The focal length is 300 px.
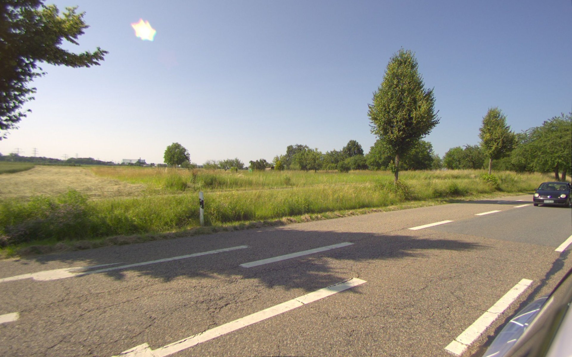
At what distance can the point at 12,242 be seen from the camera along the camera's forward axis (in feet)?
21.8

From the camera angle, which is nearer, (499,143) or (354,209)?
(354,209)

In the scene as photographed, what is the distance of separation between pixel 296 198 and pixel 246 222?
178 inches

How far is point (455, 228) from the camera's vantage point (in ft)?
29.3

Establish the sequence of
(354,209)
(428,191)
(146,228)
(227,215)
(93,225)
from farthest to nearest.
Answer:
1. (428,191)
2. (354,209)
3. (227,215)
4. (146,228)
5. (93,225)

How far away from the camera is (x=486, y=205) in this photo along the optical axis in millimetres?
16759

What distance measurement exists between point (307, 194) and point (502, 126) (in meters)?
28.2

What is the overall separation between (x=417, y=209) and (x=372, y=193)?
13.1 ft

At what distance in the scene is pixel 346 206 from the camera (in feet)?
50.2

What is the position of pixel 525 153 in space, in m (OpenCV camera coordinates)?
(40.15, -3.43, 48.72)

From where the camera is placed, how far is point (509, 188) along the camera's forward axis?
109ft

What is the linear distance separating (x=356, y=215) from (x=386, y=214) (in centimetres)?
157

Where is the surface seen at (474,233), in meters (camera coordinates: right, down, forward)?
(5.32, 1.56, 8.16)

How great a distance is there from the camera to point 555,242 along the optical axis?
23.4 feet

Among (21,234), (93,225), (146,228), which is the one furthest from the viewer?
(146,228)

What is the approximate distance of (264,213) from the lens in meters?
11.8

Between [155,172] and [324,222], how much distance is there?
35.7ft

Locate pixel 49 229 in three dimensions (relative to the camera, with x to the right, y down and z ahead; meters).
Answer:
(-5.74, 1.29, 7.27)

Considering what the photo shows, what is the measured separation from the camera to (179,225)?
965 cm

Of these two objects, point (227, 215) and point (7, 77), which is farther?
point (227, 215)

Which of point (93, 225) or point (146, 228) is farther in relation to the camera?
point (146, 228)

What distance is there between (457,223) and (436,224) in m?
0.86

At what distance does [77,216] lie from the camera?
7899 millimetres
